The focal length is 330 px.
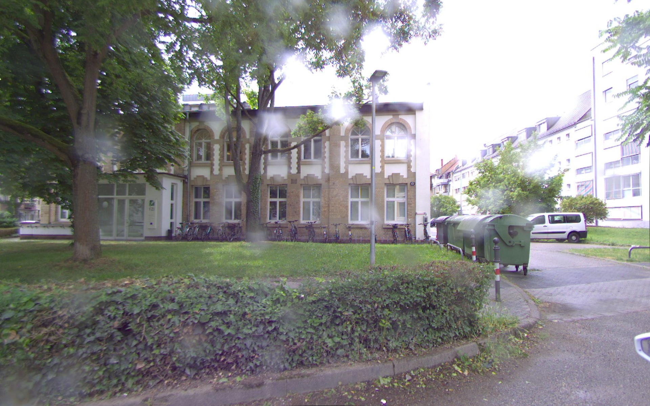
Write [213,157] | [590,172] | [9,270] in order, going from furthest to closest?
[590,172]
[213,157]
[9,270]

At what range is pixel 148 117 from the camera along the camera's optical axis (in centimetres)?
1492

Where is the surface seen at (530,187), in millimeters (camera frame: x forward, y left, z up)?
(29003, -17656, 1486)

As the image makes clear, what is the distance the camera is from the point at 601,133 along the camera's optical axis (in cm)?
3666

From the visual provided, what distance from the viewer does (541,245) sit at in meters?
15.5

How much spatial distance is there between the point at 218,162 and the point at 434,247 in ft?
46.7

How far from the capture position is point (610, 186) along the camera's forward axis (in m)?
35.3

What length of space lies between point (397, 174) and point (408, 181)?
28.4 inches

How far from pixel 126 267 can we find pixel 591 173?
152 ft

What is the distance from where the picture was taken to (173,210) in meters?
20.5

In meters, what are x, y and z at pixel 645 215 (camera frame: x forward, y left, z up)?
(31.21, -29.81, -0.90)

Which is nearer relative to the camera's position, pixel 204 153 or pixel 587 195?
pixel 204 153

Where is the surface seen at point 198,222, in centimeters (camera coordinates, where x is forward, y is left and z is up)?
(2083, 808, -103)

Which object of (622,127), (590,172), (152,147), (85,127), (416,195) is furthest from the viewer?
(590,172)

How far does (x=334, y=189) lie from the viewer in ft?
64.5

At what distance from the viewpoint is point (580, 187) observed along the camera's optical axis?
135ft

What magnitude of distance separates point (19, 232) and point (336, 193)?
19.6 meters

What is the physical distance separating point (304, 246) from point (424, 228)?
8866 mm

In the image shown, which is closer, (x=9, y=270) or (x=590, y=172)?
(x=9, y=270)

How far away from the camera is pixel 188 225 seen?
18.7 metres

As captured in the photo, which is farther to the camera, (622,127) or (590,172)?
(590,172)

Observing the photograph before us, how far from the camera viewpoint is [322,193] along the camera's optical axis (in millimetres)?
19857

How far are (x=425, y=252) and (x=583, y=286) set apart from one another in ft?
14.2
